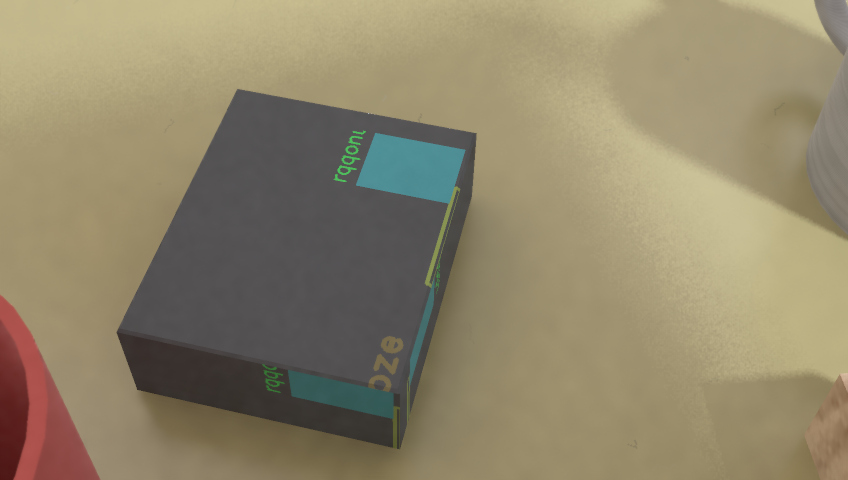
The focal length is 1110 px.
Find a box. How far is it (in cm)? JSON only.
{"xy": [305, 268], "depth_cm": 29.8}
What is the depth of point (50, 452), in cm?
18.5
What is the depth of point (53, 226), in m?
0.345
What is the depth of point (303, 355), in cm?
28.1
